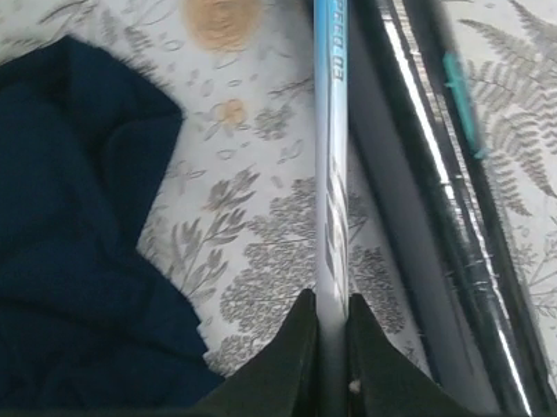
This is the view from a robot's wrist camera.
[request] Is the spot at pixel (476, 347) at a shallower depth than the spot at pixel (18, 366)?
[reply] Yes.
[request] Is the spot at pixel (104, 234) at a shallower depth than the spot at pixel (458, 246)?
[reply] No.
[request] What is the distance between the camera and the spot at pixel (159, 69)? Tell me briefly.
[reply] Estimated at 32.7 cm.
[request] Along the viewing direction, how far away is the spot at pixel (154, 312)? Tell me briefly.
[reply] The camera is 33.8 cm from the spot at pixel (154, 312).
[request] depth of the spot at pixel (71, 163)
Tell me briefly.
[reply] Its depth is about 30.9 cm.
